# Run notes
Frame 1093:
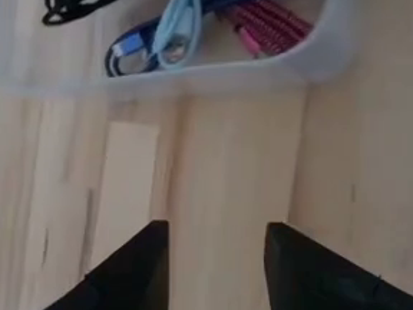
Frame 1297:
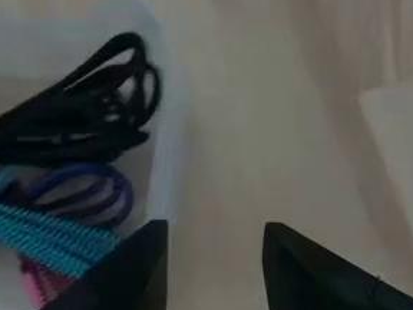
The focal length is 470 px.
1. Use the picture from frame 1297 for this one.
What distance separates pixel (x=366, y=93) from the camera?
roughly 0.213m
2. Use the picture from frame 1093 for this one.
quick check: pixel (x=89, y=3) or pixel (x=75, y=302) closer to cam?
pixel (x=75, y=302)
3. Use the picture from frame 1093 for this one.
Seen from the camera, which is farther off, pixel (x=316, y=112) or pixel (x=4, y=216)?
pixel (x=4, y=216)
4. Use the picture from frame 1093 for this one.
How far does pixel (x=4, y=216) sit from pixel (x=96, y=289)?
roughly 0.326m
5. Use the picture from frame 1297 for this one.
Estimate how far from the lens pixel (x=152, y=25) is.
roughly 0.225m
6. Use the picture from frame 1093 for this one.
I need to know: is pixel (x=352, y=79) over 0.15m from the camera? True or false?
true
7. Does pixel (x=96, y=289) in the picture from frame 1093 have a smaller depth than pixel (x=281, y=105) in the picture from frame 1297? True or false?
true
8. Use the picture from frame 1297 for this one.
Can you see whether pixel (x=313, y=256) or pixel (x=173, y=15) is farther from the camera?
pixel (x=173, y=15)
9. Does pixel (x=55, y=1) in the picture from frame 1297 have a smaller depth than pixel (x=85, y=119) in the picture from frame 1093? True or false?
true
